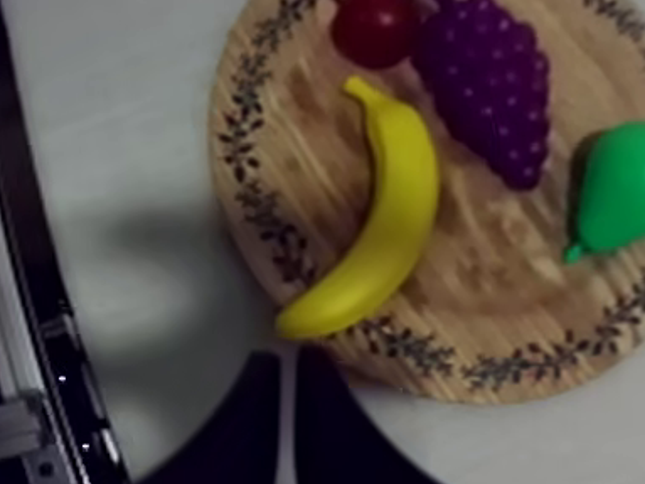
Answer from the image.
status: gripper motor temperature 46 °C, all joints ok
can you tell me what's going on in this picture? some fake-looking fruit sits on a wooden surface with a dark leafy pattern around its rim, all on a pale tabletop. there's a yellow one, a purple bunch, a red one and a green one. dark gripper fingers poke in from the bottom.
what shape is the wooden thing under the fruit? round and flat
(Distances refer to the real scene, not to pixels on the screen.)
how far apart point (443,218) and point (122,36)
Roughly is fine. 21 centimetres.
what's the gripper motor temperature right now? the gripper motor is at 46 °c.
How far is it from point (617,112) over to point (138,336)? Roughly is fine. 31 centimetres.
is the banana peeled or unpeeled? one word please unpeeled
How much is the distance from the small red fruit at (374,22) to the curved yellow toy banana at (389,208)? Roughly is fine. 10 centimetres.
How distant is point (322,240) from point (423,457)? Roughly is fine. 13 centimetres.
